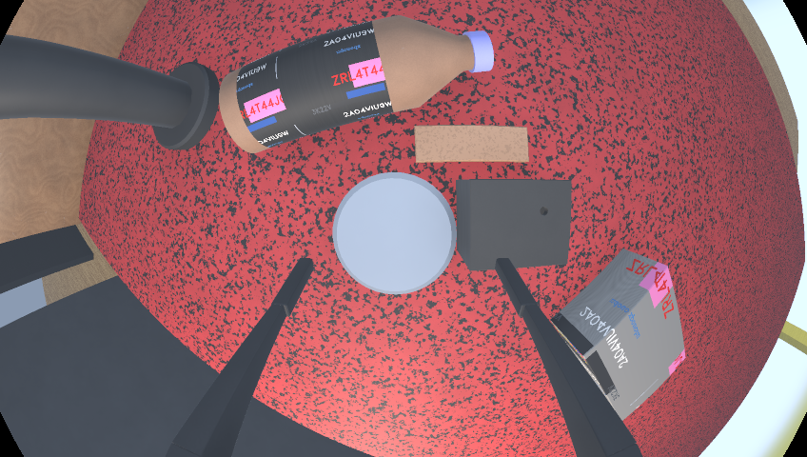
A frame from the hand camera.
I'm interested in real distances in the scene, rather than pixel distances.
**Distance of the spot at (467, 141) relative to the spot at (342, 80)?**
About 10cm

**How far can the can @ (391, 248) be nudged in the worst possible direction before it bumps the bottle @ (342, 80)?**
About 4cm

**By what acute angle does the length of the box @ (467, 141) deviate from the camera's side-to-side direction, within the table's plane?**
About 2 degrees

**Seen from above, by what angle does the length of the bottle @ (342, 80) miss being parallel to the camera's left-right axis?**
About 12 degrees

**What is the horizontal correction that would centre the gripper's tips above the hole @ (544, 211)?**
About 9cm

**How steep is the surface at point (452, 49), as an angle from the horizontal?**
About 33 degrees

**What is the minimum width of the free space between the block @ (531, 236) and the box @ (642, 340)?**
About 7cm

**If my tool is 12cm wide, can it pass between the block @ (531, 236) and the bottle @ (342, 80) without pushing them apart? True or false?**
False

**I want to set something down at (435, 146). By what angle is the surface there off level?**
About 0 degrees

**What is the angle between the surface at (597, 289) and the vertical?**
About 0 degrees

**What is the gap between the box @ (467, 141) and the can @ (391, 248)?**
About 1cm

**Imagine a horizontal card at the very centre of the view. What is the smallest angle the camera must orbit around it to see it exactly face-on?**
About 10 degrees

